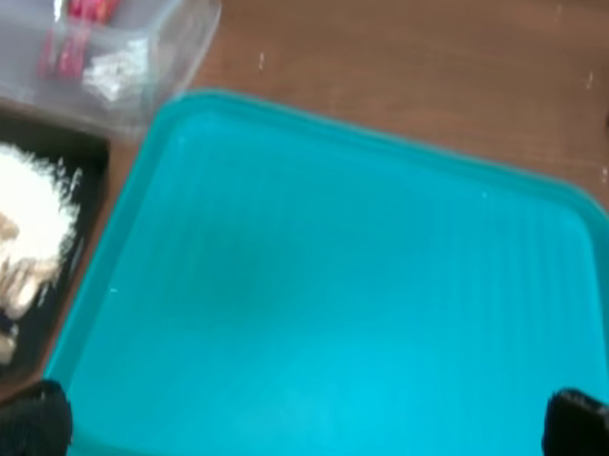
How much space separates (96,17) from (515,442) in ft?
1.545

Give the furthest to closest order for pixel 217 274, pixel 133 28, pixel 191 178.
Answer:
pixel 133 28, pixel 191 178, pixel 217 274

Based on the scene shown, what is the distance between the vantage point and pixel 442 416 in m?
0.349

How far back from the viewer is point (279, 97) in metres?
0.463

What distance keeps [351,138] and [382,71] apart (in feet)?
0.343

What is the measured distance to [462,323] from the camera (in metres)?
0.386

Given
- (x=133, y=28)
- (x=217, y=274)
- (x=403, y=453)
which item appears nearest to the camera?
(x=403, y=453)

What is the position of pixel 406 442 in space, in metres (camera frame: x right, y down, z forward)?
(0.069, 0.146, 0.337)

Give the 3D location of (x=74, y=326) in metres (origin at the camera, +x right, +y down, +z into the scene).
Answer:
(-0.148, 0.063, 0.322)

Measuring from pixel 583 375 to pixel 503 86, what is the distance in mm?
301

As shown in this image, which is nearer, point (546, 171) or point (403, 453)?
point (403, 453)

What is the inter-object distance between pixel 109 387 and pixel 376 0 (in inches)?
18.65

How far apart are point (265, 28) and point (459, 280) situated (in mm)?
310

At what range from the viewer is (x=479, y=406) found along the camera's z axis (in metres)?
0.357

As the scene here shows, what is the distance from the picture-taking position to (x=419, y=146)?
448mm

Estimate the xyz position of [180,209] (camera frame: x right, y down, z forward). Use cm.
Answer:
(-9.6, -1.4, 38.9)

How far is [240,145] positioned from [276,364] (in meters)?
0.188

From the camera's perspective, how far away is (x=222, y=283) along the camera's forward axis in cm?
36.7

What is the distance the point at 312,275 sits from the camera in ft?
1.257

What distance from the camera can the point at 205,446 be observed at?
12.39 inches

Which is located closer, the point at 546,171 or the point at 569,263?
the point at 569,263

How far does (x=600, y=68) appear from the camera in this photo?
0.572 m

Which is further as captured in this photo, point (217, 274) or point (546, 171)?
point (546, 171)
